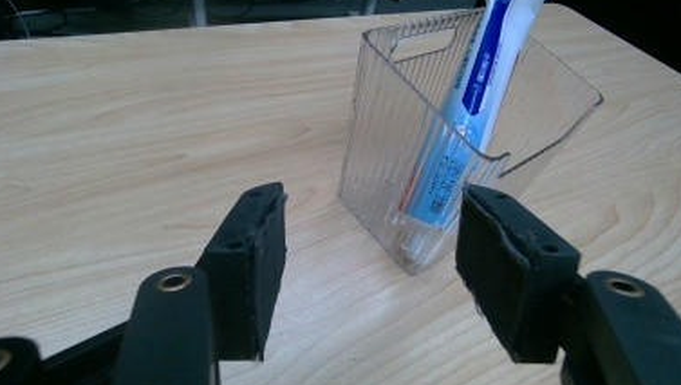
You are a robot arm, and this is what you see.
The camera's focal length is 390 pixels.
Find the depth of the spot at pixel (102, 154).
~10.3 inches
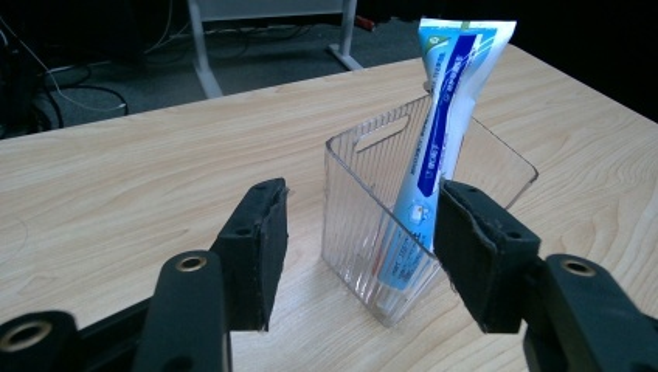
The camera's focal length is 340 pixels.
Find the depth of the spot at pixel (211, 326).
~2.0 inches
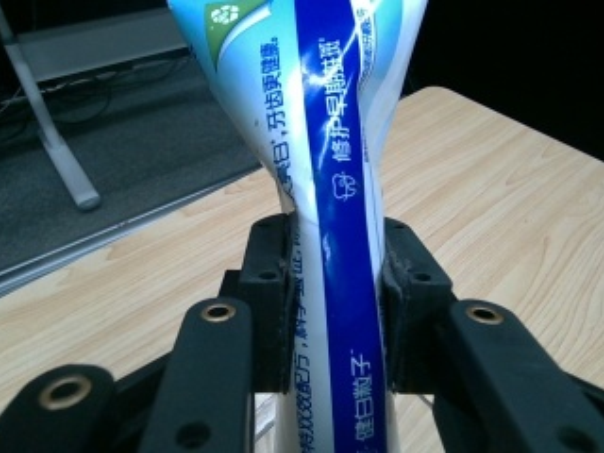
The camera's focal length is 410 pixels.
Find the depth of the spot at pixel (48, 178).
~51.0 inches
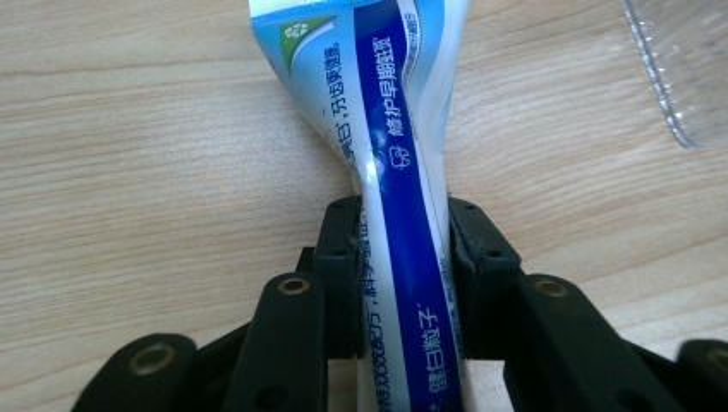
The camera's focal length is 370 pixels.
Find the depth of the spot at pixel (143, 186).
~4.7 inches
